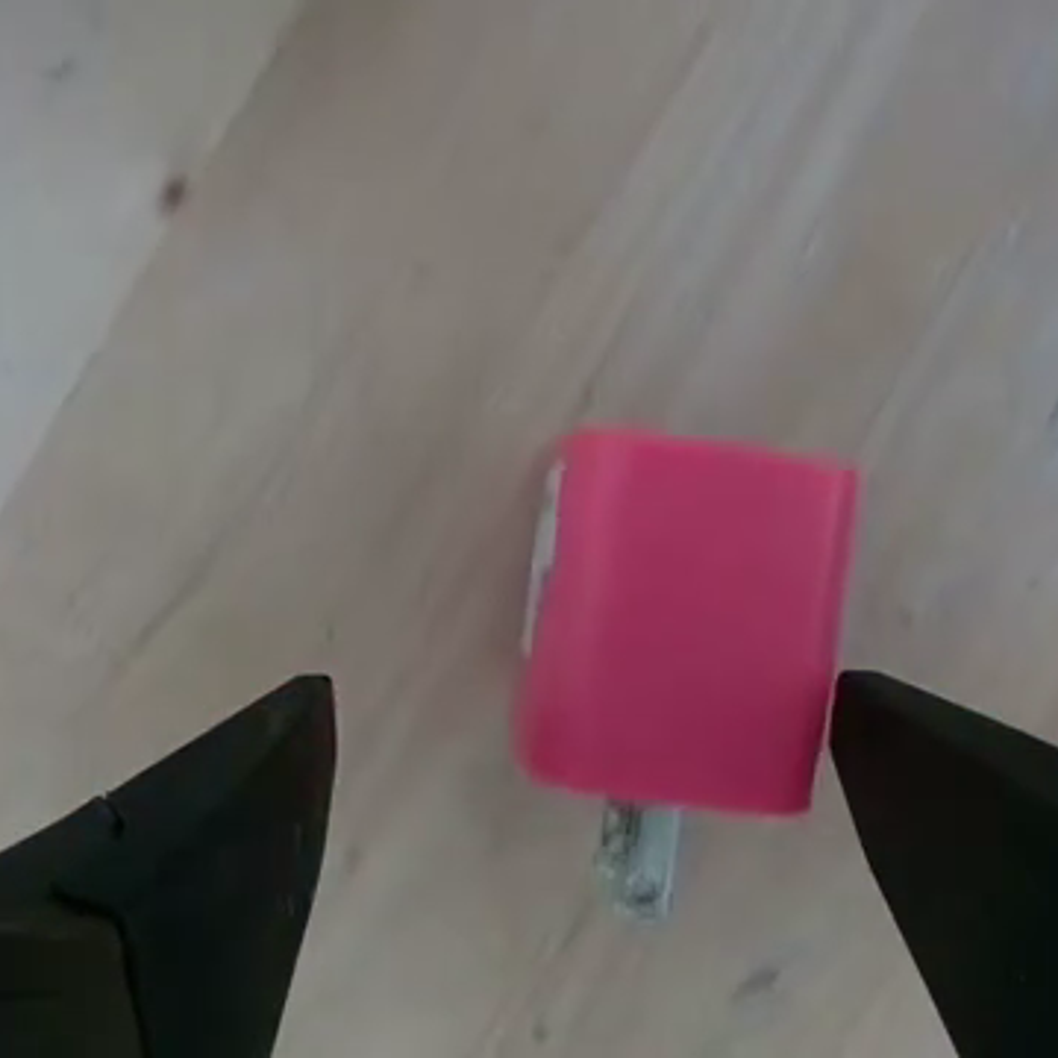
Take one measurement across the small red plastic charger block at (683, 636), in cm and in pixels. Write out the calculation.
Actual size ~ 3.9 cm
Opposite edges: (662, 803), (708, 442)
Size in pixels = sqrt((708 - 662)**2 + (803 - 442)**2) = 364 px
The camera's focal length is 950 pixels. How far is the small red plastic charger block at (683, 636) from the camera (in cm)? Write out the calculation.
Depth = focal length * actual size / size in pixels = 950 * 3.9 / 364 = 10.2 cm
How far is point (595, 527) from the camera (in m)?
0.100
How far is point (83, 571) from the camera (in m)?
0.127
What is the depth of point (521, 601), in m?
0.132
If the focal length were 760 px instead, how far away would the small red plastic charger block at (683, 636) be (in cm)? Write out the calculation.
Depth = focal length * actual size / size in pixels = 760 * 3.9 / 364 = 8.1 cm
